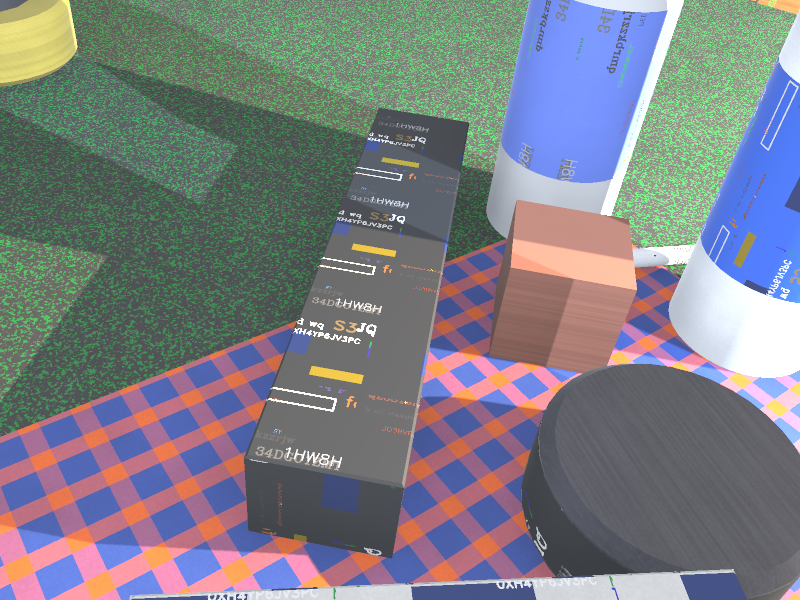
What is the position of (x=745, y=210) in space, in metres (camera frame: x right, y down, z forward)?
(0.126, -0.033, 0.277)

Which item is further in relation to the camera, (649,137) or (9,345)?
(649,137)

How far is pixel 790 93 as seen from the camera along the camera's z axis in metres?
0.251

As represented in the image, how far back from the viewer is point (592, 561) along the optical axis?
8.31 inches

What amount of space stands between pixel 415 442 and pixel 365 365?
0.043m

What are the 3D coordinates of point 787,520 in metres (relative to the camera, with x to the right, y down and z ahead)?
(0.109, 0.062, 0.214)

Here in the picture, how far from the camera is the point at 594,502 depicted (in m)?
0.212

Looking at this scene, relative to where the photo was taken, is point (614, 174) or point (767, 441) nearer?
point (767, 441)

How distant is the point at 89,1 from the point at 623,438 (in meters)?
0.486

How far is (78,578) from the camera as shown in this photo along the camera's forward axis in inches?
8.56

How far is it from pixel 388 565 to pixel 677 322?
6.66 inches

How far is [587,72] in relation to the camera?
29.9 centimetres

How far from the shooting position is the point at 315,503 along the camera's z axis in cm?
21.8

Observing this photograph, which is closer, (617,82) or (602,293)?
(602,293)

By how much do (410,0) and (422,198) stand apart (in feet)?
1.118

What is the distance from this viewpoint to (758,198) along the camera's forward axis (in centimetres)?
27.1

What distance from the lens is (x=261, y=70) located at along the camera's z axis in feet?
1.564
